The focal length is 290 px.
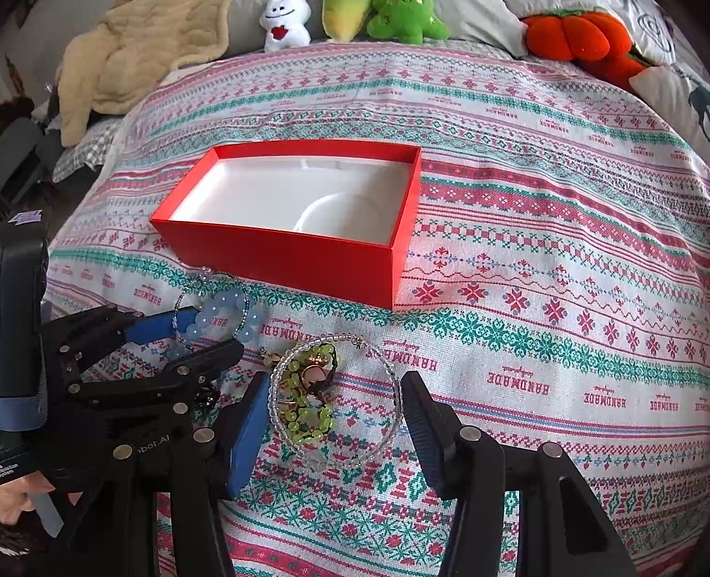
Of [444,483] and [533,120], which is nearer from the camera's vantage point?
[444,483]

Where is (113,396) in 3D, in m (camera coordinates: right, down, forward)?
(-0.121, 0.052, 0.100)

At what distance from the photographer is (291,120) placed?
288 millimetres

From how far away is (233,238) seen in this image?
0.527ft

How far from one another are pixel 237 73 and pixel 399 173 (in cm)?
44.2

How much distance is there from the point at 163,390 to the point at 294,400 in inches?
2.73

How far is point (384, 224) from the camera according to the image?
168mm

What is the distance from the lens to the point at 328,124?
10.71 inches

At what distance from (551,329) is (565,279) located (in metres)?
0.044

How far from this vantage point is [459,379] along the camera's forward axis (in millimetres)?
148

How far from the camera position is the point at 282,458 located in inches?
5.27

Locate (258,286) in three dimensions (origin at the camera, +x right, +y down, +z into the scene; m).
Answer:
(-0.066, -0.002, 0.193)

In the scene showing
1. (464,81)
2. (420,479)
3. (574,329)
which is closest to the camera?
(420,479)

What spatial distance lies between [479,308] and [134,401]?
193 mm

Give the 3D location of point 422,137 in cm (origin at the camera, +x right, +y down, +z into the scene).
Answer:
(6.5, -14.4, 24.5)

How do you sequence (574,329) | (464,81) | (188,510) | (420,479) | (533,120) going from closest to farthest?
(188,510) < (420,479) < (574,329) < (533,120) < (464,81)

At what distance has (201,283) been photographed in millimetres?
208

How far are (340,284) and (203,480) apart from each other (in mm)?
129

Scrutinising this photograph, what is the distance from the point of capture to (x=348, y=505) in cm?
11.0

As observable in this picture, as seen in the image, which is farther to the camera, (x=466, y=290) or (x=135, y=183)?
(x=135, y=183)

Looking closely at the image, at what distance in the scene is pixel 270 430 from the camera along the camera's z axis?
0.481ft

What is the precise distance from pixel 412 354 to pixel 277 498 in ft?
0.348

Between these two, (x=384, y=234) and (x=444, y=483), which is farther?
(x=384, y=234)
